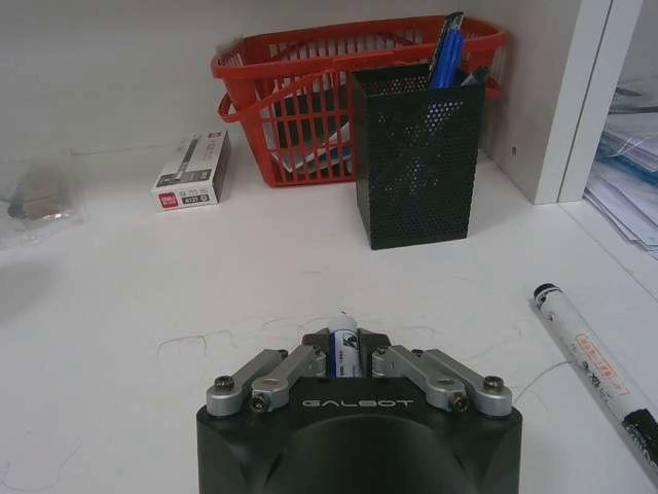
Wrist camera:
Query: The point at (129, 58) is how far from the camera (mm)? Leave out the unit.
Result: 466
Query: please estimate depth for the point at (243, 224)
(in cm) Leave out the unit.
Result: 34.4
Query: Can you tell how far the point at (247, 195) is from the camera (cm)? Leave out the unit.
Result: 38.9
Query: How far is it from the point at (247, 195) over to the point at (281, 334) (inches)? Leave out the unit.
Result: 7.5
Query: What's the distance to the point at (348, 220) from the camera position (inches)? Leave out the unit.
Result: 13.1
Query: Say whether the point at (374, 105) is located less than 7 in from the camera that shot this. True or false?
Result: false
